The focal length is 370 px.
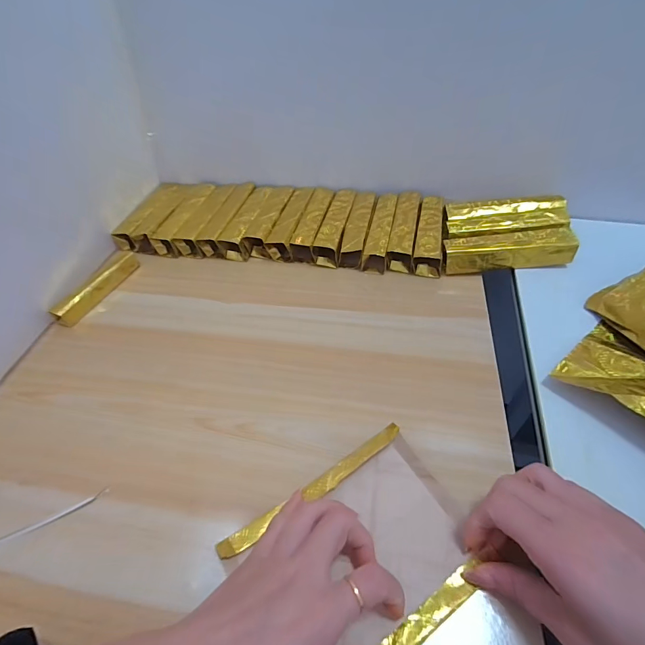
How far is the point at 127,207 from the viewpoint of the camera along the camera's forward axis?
0.49 m

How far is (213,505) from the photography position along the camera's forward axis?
27.2cm

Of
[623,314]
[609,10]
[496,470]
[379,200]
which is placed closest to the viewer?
[496,470]

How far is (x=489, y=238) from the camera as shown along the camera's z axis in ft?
1.36

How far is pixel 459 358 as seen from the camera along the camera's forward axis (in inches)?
14.01

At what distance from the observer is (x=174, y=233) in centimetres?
46.3

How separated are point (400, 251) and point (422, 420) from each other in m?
0.19

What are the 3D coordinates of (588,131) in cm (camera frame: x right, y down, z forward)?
(52.5, -37.7, 73.5)

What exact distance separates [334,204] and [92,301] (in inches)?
12.28

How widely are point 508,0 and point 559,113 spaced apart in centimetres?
23.7

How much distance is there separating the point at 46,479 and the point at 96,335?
150 millimetres

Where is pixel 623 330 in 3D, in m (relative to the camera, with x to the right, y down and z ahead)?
(0.273, 0.007, 0.336)

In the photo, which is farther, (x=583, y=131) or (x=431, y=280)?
(x=583, y=131)

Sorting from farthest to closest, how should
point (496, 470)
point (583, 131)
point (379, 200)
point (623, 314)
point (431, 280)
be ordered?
point (583, 131)
point (379, 200)
point (431, 280)
point (623, 314)
point (496, 470)

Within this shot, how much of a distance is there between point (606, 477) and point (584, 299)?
188mm

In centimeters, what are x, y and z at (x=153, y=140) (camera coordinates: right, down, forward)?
(-23.3, -25.1, 51.2)

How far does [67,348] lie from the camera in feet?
1.25

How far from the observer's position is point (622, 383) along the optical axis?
292mm

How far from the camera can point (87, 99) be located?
0.45m

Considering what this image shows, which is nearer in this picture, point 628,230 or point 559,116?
point 628,230

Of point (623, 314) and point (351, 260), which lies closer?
point (623, 314)

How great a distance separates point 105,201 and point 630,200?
885 mm

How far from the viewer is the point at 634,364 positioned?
0.31 meters
